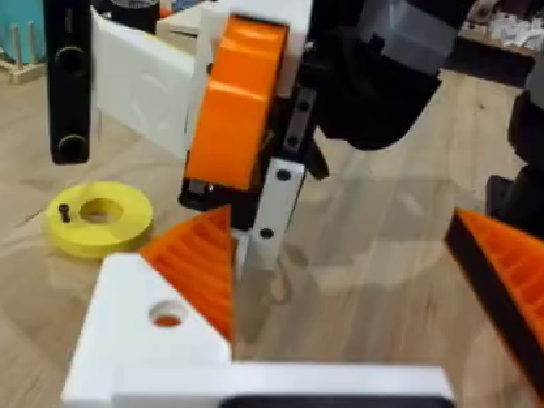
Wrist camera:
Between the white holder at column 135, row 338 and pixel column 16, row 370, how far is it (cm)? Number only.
22.3
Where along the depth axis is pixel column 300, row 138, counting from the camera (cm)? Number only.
25.0
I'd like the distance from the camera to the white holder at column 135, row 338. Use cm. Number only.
11.9
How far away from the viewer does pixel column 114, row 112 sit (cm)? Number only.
30.1
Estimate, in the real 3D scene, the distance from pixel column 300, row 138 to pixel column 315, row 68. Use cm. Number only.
3.6
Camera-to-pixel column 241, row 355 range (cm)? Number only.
33.1
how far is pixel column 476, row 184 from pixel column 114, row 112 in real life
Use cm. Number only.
44.3
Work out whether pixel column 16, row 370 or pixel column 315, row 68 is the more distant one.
pixel column 16, row 370
